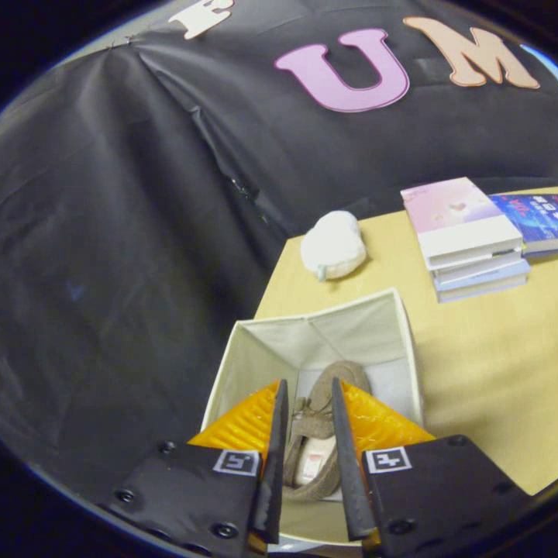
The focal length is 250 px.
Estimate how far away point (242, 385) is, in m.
0.261
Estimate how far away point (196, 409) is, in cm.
51.2
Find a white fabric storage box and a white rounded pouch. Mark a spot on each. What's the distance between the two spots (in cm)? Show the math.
White fabric storage box: at (353, 330), depth ~ 27.6 cm
White rounded pouch: at (333, 246), depth ~ 47.0 cm
Offset across the image ~ 14.6 cm
Depth offset = 47.0 - 27.6 = 19.4 cm
Distance = sqrt(offset across the image**2 + depth offset**2) = sqrt(14.6**2 + 19.4**2) = 24.3 cm
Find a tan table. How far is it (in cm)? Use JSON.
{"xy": [508, 348], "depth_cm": 27.4}
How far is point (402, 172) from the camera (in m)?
0.649
